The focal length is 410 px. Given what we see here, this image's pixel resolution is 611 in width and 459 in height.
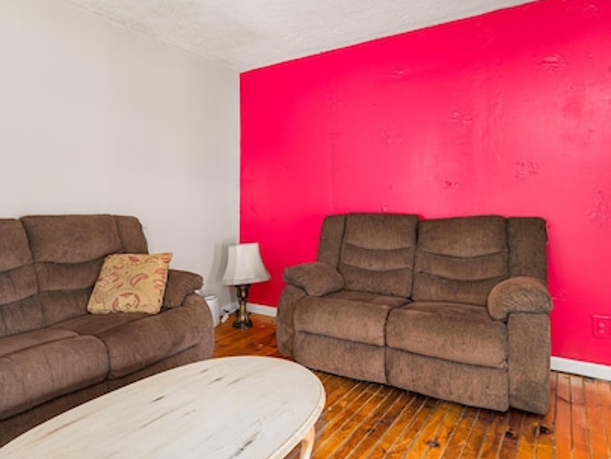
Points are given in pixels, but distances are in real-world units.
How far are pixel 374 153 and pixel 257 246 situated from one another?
130 cm

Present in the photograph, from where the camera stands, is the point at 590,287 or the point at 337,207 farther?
the point at 337,207

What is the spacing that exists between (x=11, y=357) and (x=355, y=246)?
221cm

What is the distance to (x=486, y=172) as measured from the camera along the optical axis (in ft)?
9.81

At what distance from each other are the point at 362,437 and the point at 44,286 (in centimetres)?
186

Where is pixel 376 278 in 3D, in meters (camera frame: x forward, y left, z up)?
(3.01, -0.49, -0.34)

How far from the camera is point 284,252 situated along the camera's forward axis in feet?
12.9

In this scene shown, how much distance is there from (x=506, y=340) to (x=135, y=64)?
10.2ft

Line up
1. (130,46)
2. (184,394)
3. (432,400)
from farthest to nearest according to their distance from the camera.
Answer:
(130,46), (432,400), (184,394)

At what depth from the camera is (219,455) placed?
115 cm

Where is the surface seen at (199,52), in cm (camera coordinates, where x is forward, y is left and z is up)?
(350, 94, 157)

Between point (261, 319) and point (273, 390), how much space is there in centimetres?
243

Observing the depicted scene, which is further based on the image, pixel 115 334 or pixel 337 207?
pixel 337 207

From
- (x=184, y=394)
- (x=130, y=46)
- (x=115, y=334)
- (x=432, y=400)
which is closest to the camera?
(x=184, y=394)

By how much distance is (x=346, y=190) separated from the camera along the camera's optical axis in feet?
11.7

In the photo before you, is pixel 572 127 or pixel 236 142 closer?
pixel 572 127

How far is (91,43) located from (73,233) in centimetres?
137

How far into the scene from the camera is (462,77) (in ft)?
9.87

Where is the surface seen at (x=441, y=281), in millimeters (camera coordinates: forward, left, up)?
(2823, -884, -332)

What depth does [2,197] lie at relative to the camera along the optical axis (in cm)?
236

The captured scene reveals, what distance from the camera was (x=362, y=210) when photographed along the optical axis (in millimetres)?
3503

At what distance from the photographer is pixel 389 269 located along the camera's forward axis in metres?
2.99

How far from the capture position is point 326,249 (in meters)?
3.26
